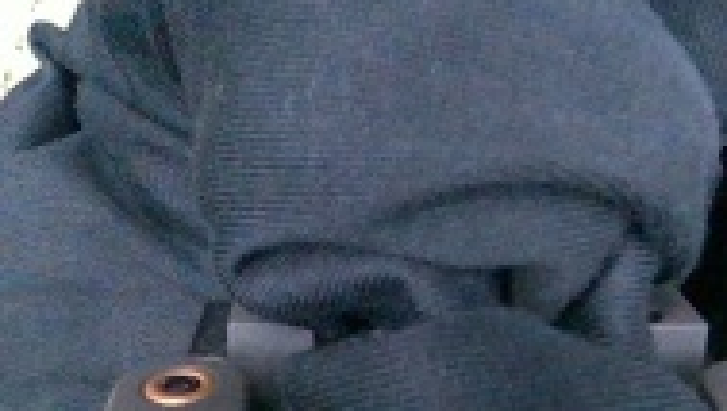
What depth does the camera see the dark navy garment near <428, 90> at (inches)?
About 3.2 in.
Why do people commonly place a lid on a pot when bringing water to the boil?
A lid retains heat and steam, so the water boils sooner.
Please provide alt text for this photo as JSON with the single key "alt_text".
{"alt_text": "Close-up of bunched, dark blue ribbed fabric with grey hardware at the lower edge"}
Okay, the spot at pixel <463, 374> versus the spot at pixel <655, 301>: which one's closer to the camera?
The spot at pixel <463, 374>, it seems.
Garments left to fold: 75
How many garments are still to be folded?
There are 75 garments left to fold.
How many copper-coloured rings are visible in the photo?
One ring
Give me the range from the camera to the spot at pixel <521, 159>. I need it in inches.
Estimated at 3.1 in.
Give me the depth of the spot at pixel <505, 217>. I need it in inches.
Approximately 3.2 in.
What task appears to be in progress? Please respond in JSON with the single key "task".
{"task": "handling a piece of fabric with a gripper"}
